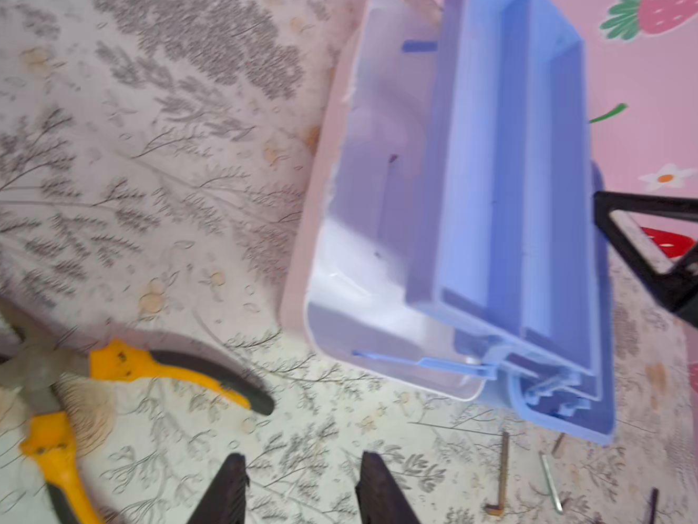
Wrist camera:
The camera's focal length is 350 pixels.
(1) Distance the end effector must still advance to draw level with the pliers at pixel (31, 371)? Use inches. A rough figure will do.
Solution: 3 inches.
(2) Need the left-right offset of the pliers at pixel (31, 371) wrt the fingertips. Use inches. A rough figure will do.
Solution: Should be 5 inches left.
